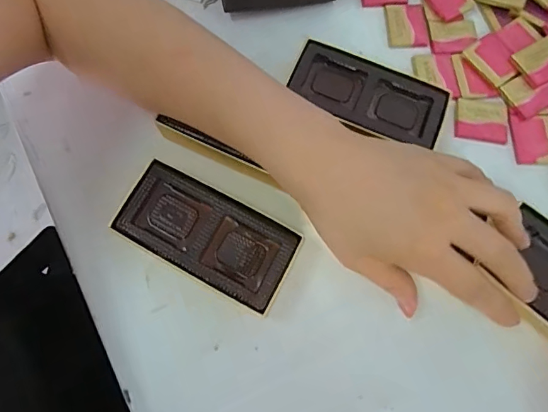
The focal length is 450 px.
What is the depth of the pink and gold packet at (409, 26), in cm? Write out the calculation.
Endpoints: (385, 26), (426, 26)
Real size ≈ 3.4 cm
Size in the image = 426 − 385 = 41 px
Depth = focal length × real size / size in the image = 450 × 3.4 / 41 = 37.3 cm
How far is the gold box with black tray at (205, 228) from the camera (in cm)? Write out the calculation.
Endpoints: (131, 192), (284, 277)
Real size ≈ 11.6 cm
Size in the image = √((284 − 131)² + (277 − 192)²) = 175 px
Depth = focal length × real size / size in the image = 450 × 11.6 / 175 = 29.8 cm
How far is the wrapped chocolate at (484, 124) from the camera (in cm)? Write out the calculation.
Endpoints: (454, 121), (508, 121)
Real size ≈ 4.1 cm
Size in the image = 508 − 454 = 54 px
Depth = focal length × real size / size in the image = 450 × 4.1 / 54 = 34.2 cm
